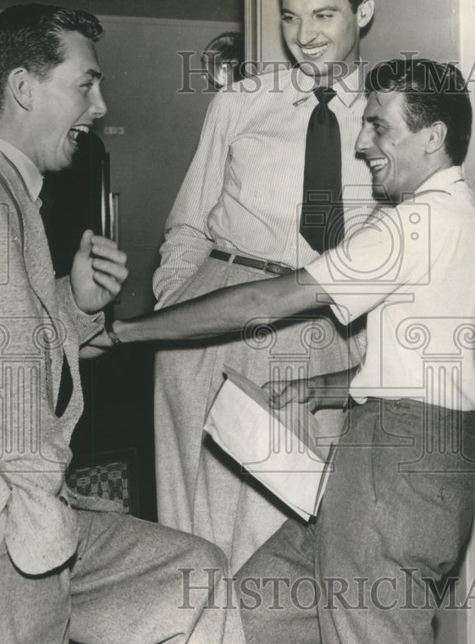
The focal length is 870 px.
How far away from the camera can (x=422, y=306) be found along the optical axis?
175 cm

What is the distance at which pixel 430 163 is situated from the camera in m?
1.81

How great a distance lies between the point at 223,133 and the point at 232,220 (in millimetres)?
223

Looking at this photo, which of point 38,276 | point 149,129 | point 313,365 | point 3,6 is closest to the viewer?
point 38,276

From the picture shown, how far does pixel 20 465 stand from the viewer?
1.57 metres

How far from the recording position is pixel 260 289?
1782mm

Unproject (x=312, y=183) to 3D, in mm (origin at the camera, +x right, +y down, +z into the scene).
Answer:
(178, -328, 2063)

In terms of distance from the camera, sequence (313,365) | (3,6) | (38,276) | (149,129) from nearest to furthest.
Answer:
(38,276), (313,365), (3,6), (149,129)

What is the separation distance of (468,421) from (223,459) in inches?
23.4

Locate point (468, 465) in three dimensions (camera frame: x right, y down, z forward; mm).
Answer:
(473, 293, 1768)

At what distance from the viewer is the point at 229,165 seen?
6.94ft

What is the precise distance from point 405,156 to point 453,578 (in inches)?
38.3

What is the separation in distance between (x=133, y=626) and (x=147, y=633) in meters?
0.04

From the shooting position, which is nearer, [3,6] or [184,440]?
[184,440]

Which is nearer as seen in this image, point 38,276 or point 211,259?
point 38,276

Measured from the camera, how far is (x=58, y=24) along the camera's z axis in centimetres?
173

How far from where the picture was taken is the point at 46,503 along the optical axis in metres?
1.55

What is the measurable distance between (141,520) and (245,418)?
335mm

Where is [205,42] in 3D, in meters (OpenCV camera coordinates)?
(-0.12, -1.03, 3.24)

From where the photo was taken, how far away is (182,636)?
1682mm

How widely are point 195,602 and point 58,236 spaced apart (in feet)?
3.49

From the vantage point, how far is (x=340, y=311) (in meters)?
1.78

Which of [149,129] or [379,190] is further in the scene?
[149,129]
